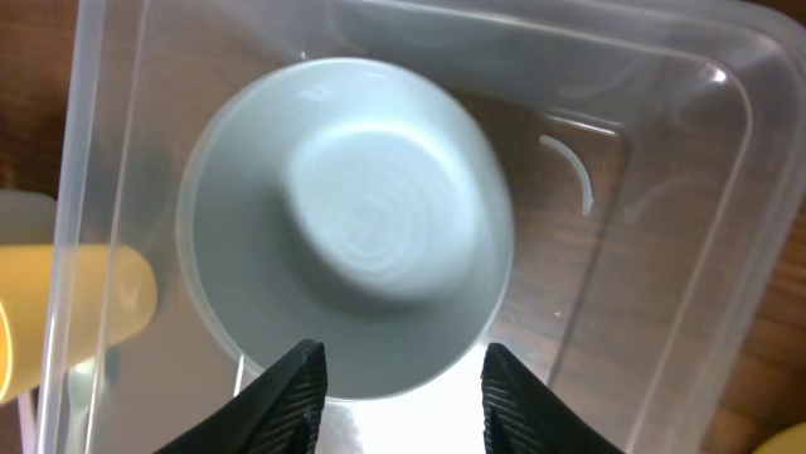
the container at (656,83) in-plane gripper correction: right by 0.103 meters / up by 0.055 meters
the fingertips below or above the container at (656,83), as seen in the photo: below
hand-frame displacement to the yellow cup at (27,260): left by 0.182 meters / down by 0.026 meters / forward by 0.099 meters
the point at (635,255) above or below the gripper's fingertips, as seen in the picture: above
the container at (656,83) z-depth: 0.162 meters
